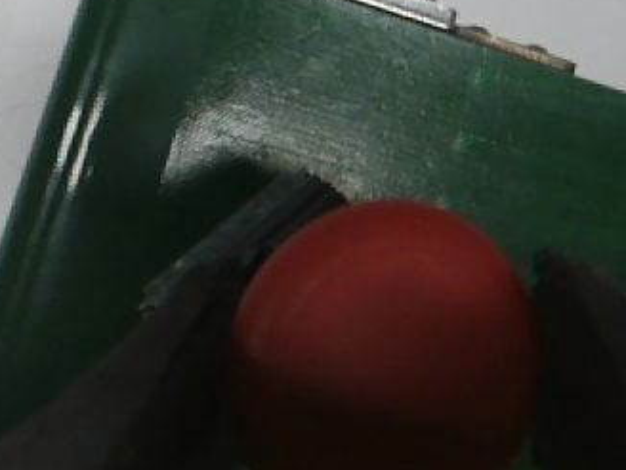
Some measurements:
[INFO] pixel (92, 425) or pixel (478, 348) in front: Pixel (92, 425).
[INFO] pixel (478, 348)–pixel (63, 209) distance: 11 cm.
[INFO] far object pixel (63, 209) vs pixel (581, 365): Pixel (63, 209).
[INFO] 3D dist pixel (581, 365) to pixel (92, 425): 5 cm.
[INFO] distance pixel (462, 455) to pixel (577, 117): 12 cm.
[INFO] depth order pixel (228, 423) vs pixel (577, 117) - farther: Pixel (577, 117).
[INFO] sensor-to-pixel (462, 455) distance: 11 cm.
